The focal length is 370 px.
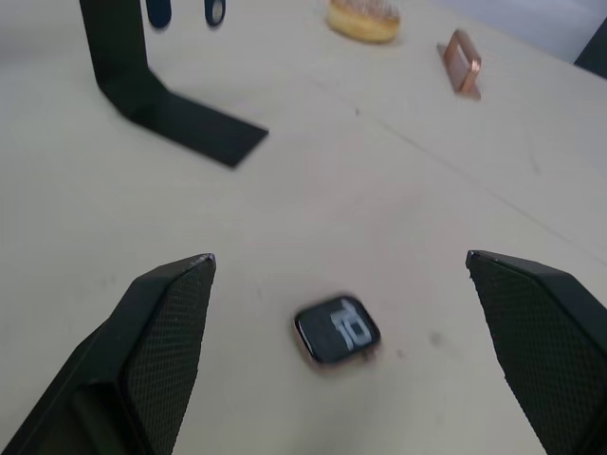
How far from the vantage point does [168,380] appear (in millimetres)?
70

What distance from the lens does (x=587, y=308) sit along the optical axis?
0.219ft

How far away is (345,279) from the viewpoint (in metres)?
0.215

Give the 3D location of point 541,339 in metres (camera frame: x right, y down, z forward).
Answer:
(0.047, 0.022, 0.073)

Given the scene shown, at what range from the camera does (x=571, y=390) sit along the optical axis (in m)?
0.065

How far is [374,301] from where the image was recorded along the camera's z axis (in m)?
0.208

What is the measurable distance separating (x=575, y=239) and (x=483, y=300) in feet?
0.805

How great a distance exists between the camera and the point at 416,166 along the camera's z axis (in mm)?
309

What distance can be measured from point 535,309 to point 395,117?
0.313m

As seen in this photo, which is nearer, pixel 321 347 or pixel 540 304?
pixel 540 304

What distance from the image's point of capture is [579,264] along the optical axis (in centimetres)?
26.2

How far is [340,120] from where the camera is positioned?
336 mm

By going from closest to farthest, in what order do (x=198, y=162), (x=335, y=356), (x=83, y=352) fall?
(x=83, y=352) → (x=335, y=356) → (x=198, y=162)

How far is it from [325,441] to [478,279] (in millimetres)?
97

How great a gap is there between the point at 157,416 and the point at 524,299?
76 mm

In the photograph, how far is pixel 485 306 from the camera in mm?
95

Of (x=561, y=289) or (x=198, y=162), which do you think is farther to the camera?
(x=198, y=162)

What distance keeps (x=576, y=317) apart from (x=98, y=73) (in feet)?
1.052

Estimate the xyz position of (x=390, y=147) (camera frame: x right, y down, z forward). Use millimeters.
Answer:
(77, -67, 321)

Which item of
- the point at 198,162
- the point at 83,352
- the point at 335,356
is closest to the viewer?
the point at 83,352

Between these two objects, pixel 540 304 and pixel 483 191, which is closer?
pixel 540 304

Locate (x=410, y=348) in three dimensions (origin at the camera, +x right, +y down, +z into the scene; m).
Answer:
(0.056, 0.063, 0.191)

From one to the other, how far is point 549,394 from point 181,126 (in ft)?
0.918
